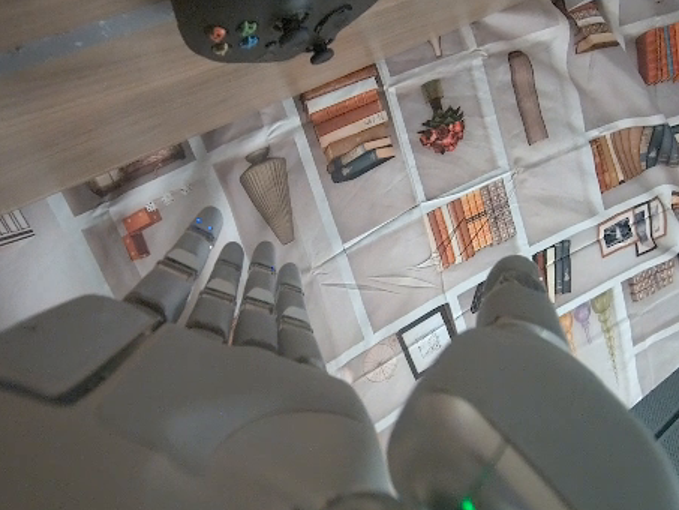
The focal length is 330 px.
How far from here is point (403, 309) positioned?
23.77 inches

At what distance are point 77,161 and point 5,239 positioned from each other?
0.152m

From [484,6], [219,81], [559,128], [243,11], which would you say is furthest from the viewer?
[559,128]

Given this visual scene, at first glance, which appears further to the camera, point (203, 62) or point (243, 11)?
point (203, 62)

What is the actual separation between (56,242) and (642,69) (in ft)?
3.812

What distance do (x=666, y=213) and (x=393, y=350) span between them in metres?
0.712

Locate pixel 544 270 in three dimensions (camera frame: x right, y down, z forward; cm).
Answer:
(40.3, 3.1, 71.8)

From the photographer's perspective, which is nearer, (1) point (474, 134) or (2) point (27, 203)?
(2) point (27, 203)

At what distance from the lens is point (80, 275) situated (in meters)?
0.405

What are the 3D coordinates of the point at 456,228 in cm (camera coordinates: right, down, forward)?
(20.7, -4.3, 63.7)

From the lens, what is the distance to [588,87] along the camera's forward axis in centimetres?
74.9

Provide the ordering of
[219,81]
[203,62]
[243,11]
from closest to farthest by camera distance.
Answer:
[243,11] < [203,62] < [219,81]

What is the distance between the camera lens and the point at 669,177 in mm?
831

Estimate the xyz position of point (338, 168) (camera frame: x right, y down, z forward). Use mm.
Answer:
(-6, -127, 543)

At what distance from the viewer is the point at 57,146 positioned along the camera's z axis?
0.267m

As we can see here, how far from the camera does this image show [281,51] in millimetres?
205

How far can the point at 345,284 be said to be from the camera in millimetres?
559

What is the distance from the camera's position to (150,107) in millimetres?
292

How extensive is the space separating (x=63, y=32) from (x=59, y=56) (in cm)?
1.9

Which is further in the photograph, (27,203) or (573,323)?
(573,323)

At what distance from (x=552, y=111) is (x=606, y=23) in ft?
0.768

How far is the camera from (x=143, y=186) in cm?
43.1

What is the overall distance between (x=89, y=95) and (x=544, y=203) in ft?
2.475
